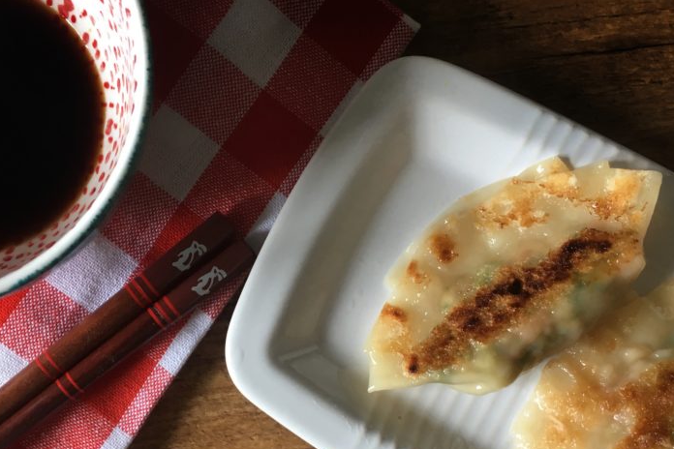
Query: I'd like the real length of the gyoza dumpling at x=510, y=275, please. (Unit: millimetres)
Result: Around 98 millimetres
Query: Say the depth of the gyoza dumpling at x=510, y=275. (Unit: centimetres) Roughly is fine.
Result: Around 33 centimetres
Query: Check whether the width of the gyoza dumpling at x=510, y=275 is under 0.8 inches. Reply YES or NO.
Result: NO
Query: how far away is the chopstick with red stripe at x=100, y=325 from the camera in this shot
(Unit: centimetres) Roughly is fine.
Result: Around 33 centimetres
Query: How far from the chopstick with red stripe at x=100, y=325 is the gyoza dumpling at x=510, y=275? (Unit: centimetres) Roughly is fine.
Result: Around 12 centimetres
